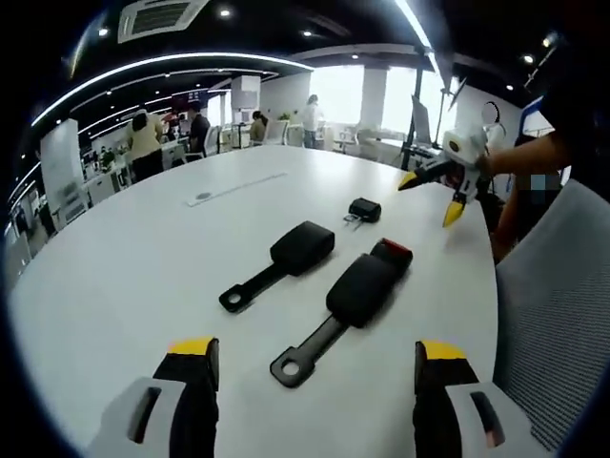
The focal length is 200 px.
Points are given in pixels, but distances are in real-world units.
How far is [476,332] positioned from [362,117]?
4328 millimetres

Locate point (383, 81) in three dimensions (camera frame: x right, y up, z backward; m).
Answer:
(1.366, 3.178, -2.843)

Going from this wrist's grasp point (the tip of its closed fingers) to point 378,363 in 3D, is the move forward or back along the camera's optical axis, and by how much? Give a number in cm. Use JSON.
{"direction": "forward", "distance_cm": 3.1}

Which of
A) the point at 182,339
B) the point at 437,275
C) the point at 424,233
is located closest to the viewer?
the point at 182,339

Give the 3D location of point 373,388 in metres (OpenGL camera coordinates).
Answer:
(0.048, -0.117, -0.127)

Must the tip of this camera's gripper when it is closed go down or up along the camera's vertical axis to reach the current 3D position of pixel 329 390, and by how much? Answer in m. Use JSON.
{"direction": "down", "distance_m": 0.057}

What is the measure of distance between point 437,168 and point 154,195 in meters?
0.701

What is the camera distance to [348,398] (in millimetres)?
122

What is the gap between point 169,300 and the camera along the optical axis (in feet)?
0.590

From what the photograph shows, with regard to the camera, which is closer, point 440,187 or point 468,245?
point 468,245

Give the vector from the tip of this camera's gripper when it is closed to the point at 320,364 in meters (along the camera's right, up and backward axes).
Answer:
(0.002, -0.042, -0.031)

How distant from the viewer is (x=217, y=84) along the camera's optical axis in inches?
158.91

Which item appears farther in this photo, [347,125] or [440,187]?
[347,125]

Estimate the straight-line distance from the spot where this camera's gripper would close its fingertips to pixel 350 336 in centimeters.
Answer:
6.7

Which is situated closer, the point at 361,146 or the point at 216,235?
the point at 216,235

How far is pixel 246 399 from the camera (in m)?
0.115

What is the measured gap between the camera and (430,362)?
71 mm

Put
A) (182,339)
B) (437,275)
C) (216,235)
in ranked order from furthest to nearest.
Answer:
(216,235) > (437,275) > (182,339)

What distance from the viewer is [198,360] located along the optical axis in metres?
0.067

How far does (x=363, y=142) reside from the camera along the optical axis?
3.449 meters

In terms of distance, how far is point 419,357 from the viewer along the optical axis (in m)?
0.081

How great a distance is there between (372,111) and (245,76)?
131.70 inches

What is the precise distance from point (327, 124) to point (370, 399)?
14.784 ft

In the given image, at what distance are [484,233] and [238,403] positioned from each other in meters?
0.545

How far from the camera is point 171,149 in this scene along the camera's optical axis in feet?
5.993

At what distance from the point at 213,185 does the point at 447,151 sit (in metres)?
0.541

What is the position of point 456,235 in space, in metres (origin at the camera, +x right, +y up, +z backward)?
(0.285, 0.016, -0.332)
